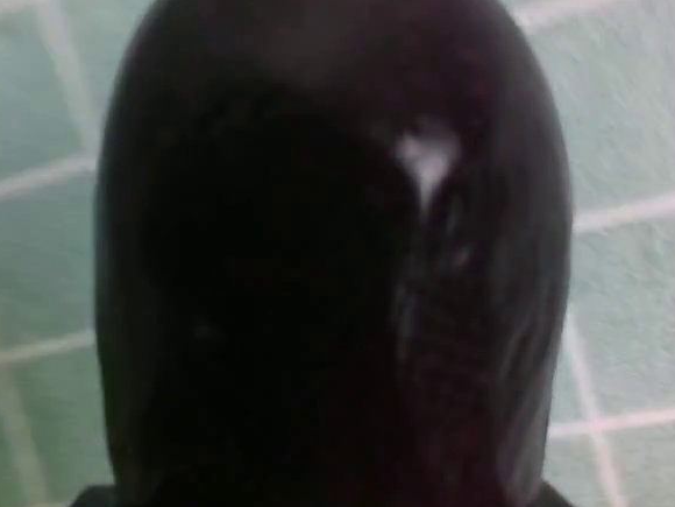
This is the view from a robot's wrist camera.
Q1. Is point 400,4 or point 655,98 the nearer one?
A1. Point 400,4.

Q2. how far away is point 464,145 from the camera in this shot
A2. 83 mm.

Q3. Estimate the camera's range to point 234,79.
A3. 84 mm.

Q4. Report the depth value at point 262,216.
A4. 83 mm.

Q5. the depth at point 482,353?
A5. 89 mm.

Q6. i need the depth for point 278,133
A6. 83 mm.

